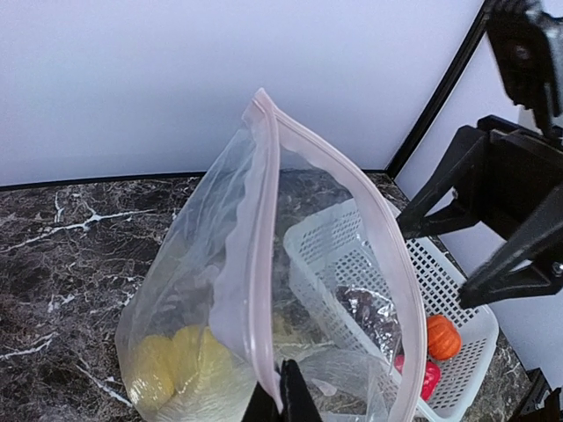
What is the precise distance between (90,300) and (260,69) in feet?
1.511

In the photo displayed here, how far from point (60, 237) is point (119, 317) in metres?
0.166

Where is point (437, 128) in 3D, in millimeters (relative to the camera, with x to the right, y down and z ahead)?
(467, -238, 753)

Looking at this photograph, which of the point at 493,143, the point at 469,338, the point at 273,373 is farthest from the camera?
the point at 469,338

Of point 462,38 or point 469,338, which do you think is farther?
point 462,38

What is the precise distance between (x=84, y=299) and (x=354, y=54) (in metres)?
0.637

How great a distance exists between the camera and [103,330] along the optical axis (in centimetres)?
32.2

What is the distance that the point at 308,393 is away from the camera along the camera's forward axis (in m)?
0.069

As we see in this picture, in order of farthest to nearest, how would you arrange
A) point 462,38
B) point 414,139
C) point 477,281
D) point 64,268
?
1. point 414,139
2. point 462,38
3. point 64,268
4. point 477,281

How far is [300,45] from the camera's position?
1.600 ft

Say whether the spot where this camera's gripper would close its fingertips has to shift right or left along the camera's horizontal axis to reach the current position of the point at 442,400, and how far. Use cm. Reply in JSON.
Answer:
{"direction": "right", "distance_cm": 23.0}

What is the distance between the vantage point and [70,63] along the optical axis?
1.133 ft

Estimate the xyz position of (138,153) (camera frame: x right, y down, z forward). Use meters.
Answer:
(-0.252, -0.109, 0.517)

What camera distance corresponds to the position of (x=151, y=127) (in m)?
0.492

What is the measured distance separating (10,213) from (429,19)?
3.015 ft

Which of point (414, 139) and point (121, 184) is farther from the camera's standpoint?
point (414, 139)

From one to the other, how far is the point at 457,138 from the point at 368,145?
647 millimetres

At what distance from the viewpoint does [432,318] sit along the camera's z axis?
0.423 meters

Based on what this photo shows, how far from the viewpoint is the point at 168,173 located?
22.84 inches

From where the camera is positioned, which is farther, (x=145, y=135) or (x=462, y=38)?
(x=462, y=38)

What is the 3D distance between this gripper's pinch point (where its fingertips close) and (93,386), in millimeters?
315

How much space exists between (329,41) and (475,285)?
1.747ft

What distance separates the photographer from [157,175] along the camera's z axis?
544mm

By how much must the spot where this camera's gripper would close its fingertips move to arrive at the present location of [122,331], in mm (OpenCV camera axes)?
(-190, 93, 230)

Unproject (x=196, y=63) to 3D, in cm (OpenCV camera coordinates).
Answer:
(-12.7, -24.3, 44.3)

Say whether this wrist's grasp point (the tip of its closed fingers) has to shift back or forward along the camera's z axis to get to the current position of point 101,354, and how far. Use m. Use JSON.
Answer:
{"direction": "forward", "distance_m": 0.208}

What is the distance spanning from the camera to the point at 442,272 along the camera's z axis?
1.513 feet
